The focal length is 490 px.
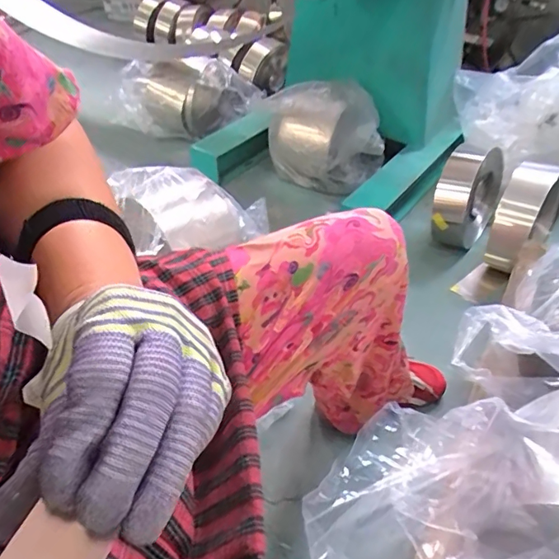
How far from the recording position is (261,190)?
147.3 centimetres

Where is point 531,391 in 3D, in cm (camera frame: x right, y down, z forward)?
(28.7, 12.7, 56.1)

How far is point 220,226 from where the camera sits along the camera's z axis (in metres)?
0.919

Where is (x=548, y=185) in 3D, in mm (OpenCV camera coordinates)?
(568, -199, 1039)

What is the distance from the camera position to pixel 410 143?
1345 millimetres

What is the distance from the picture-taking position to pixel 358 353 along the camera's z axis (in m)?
0.555

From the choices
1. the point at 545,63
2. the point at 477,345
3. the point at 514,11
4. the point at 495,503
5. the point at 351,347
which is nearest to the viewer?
the point at 495,503

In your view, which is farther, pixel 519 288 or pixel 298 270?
pixel 519 288

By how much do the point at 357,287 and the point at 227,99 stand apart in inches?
51.68

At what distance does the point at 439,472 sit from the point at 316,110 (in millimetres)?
1014

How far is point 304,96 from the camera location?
1.321 meters

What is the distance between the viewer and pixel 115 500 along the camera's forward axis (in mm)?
166

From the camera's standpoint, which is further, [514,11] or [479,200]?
[514,11]

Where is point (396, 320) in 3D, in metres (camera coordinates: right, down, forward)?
(0.140, 0.049, 0.590)

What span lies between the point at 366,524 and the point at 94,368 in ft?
1.378

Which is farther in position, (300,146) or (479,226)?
(300,146)

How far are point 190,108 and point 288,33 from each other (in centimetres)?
69.7

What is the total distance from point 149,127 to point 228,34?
19.30 inches

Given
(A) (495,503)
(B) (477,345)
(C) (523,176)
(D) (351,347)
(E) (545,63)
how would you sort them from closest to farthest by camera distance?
1. (A) (495,503)
2. (D) (351,347)
3. (B) (477,345)
4. (C) (523,176)
5. (E) (545,63)

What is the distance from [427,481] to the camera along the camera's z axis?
55.4 centimetres

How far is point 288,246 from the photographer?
0.466 metres

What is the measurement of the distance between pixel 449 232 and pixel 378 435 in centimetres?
71.9

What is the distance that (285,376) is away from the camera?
18.78 inches
